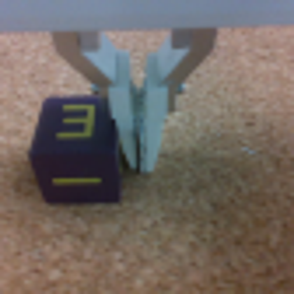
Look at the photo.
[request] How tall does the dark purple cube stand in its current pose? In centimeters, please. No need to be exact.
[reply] About 3 centimetres.
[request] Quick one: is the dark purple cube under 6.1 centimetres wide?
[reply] Yes.
